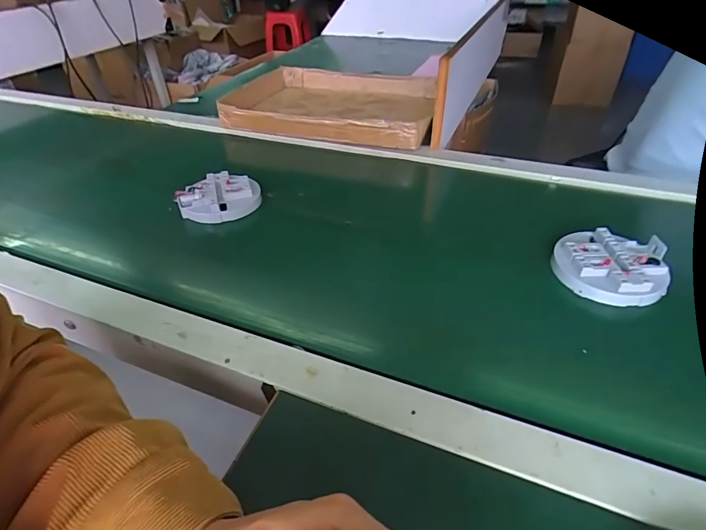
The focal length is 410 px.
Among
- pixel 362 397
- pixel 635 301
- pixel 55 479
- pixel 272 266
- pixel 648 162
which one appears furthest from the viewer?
pixel 648 162

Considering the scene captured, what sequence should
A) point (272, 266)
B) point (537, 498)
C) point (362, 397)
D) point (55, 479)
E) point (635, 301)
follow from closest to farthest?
1. point (55, 479)
2. point (537, 498)
3. point (362, 397)
4. point (635, 301)
5. point (272, 266)

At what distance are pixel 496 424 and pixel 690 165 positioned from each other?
0.666 meters

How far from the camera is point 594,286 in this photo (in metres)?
0.405

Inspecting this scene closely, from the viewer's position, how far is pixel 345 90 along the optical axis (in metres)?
0.901

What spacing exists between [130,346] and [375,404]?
0.245m

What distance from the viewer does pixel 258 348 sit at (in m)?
0.357

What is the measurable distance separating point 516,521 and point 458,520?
0.035 meters

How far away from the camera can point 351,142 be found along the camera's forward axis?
67.0cm

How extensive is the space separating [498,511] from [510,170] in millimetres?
471

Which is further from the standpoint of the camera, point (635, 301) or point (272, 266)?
point (272, 266)

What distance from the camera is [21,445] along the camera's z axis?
23.9cm

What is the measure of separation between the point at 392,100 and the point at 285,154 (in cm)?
25.0

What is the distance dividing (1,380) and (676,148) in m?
0.908

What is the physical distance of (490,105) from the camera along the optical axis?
1.454 metres

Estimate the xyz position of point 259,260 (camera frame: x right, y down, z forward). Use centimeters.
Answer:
(-13.5, -0.6, 59.5)

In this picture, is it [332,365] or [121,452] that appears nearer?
[121,452]

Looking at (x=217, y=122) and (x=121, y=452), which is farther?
(x=217, y=122)

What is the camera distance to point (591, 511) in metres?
0.255

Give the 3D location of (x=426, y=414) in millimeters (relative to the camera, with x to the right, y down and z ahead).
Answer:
(54, 110, 304)

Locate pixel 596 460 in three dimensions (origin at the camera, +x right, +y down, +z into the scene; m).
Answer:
(0.162, 0.131, 0.277)

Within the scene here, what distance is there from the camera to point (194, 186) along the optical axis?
0.550 m

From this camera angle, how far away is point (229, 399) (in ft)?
1.239
